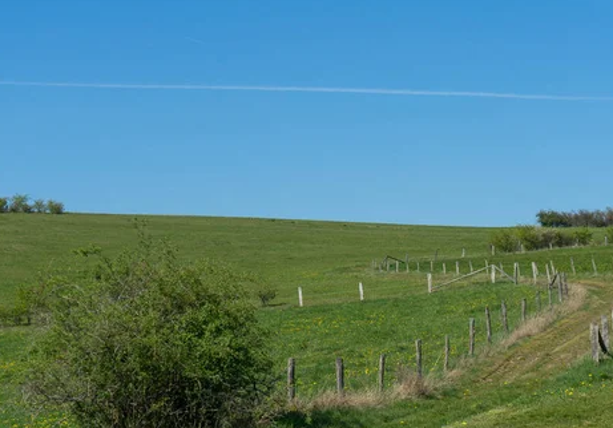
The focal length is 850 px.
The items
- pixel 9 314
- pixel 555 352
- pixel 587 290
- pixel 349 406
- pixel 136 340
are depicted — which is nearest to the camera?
pixel 136 340

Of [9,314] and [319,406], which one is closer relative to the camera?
[319,406]

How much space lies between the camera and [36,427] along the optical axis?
26.3 meters

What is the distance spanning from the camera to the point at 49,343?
1906 centimetres

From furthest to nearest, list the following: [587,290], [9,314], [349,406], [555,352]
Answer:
1. [9,314]
2. [587,290]
3. [555,352]
4. [349,406]

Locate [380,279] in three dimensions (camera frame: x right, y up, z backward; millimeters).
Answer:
(6825, -6039, -78049)

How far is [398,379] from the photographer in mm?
25320

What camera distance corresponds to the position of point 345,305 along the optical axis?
56.2 metres

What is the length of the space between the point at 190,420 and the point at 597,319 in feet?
80.0

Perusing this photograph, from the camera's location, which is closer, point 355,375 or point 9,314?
point 355,375

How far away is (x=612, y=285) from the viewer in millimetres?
55198

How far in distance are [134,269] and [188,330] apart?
2066mm

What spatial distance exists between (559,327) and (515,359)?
7051 millimetres

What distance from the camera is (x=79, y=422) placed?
1916cm

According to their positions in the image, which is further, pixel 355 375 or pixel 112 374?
pixel 355 375

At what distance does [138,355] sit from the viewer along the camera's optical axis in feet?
60.6

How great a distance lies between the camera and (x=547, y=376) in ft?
86.8

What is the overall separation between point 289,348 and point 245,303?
21222 mm

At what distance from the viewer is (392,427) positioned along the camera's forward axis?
20610 mm

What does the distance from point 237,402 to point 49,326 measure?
15.0ft

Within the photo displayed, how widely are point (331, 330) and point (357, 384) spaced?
56.2 ft

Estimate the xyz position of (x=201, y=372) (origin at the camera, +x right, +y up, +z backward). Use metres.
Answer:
(-2.29, -3.47, -18.63)

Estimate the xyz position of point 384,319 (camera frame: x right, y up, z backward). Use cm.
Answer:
(439, -592, -4760)
